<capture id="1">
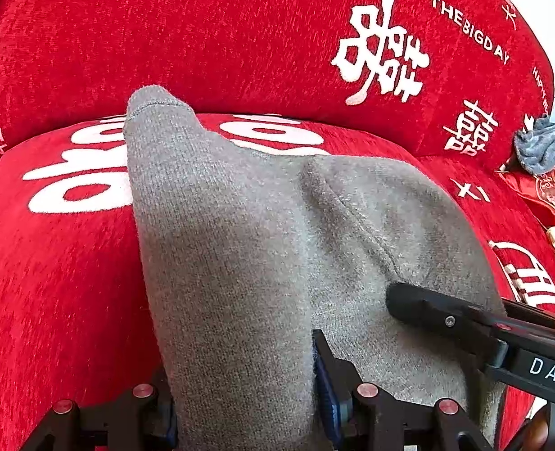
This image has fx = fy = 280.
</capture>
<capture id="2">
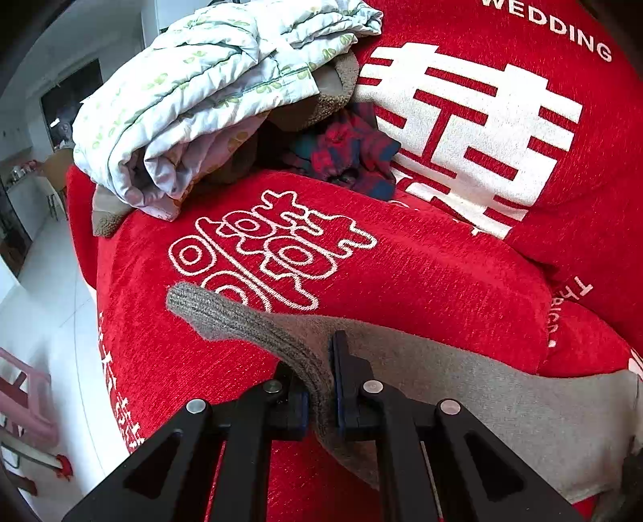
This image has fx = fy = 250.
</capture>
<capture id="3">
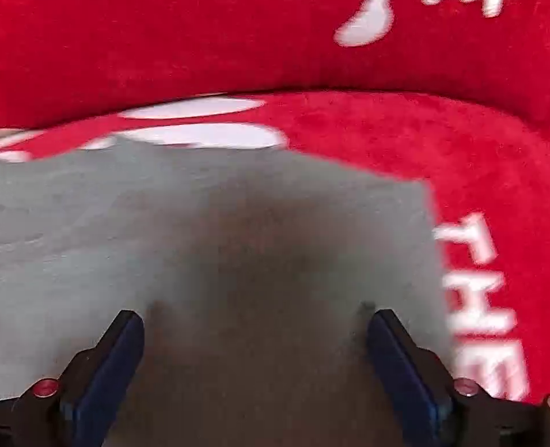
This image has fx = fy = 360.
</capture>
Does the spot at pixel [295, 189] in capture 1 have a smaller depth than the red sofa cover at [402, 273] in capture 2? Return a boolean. True
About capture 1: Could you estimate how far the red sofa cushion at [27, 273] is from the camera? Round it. ~5 inches
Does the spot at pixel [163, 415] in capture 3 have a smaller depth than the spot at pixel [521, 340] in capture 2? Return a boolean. True
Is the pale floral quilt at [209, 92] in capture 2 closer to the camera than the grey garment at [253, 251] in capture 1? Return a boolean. False
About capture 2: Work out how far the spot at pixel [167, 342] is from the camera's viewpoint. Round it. ~7 inches
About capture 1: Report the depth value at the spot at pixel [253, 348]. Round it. ~3 inches
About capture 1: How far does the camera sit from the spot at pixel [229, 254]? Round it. ~4 inches
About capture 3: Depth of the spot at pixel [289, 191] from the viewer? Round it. ~7 inches
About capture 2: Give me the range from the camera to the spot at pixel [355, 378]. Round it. ~3 inches
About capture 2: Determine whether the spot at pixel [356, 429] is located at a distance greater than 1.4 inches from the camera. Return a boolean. True
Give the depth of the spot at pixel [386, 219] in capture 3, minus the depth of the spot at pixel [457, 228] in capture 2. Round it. -4 inches
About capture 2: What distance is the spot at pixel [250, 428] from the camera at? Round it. ~2 inches
